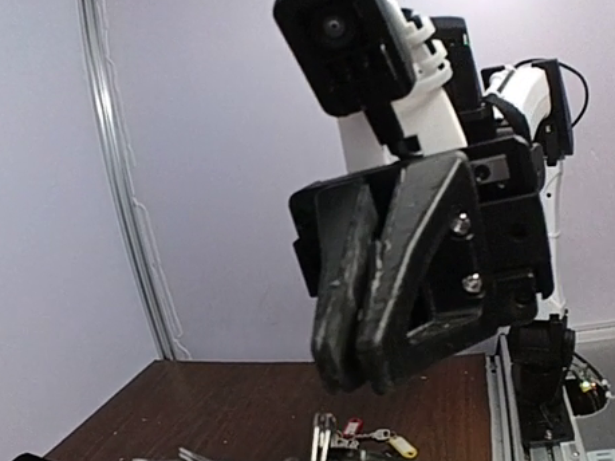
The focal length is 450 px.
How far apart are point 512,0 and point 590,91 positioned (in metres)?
0.19

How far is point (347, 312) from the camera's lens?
4.34 inches

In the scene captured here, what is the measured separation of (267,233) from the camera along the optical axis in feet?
2.82

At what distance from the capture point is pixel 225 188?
0.86m

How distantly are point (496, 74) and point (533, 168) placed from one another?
35.4 centimetres

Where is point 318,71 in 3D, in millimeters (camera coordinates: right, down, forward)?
(4, -54, 147)

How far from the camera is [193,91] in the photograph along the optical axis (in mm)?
831

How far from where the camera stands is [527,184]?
5.94 inches

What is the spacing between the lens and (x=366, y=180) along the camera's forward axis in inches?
6.27

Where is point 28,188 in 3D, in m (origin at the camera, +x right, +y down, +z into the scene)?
(-0.500, -0.079, 0.703)

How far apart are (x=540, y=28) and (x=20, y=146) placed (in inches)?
35.71

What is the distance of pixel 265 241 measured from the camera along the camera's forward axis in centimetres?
86.5

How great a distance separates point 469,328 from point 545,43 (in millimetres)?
671

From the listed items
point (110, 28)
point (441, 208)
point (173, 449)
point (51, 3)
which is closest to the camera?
point (441, 208)

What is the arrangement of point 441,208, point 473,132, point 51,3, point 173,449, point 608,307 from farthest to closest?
point 51,3, point 608,307, point 173,449, point 473,132, point 441,208

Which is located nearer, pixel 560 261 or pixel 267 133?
pixel 560 261

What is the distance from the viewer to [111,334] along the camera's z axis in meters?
0.86

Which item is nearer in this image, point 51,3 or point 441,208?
point 441,208

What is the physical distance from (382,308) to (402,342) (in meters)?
0.01

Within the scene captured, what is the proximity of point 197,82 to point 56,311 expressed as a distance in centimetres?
50.7

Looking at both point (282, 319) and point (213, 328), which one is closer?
point (282, 319)

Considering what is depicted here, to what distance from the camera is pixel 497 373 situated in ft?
2.15

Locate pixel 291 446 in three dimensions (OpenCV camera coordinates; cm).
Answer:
(-2.3, 30.8, 59.2)
